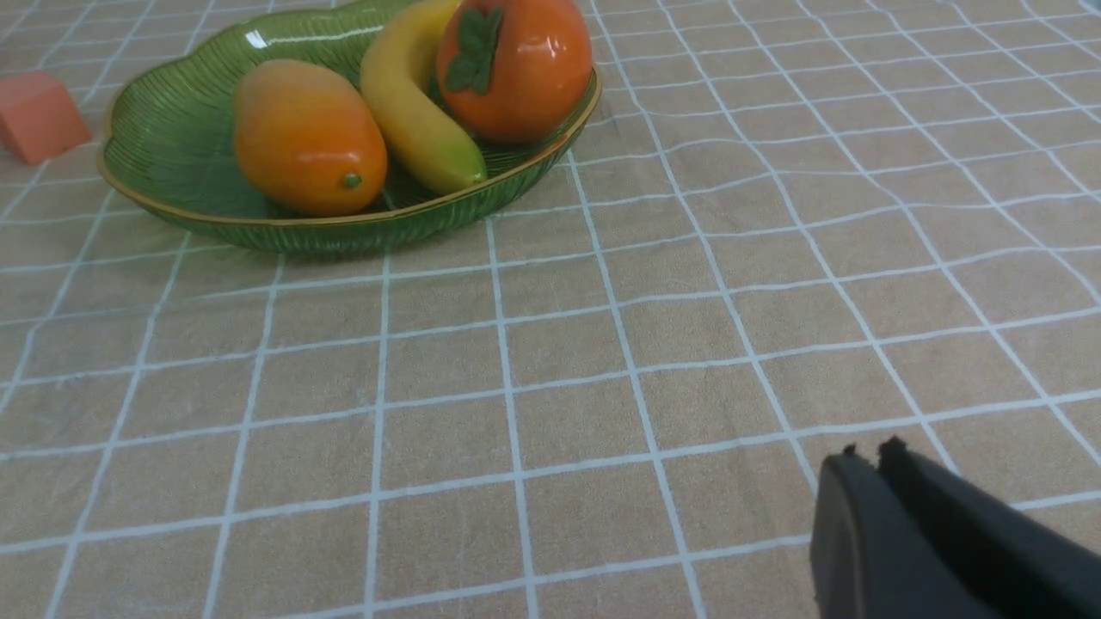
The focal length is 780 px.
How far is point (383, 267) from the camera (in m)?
0.354
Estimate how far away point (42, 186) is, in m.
0.424
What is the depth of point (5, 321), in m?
0.340
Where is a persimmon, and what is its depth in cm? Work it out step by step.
Position in the image: (513, 57)
Edge pixels: (437, 71), (591, 71)
Size in pixels = 591 - 437 = 154 px
True size ≈ 7.9 cm
Distance = focal length * true size / size in pixels = 780 * 7.9 / 154 = 40.0 cm
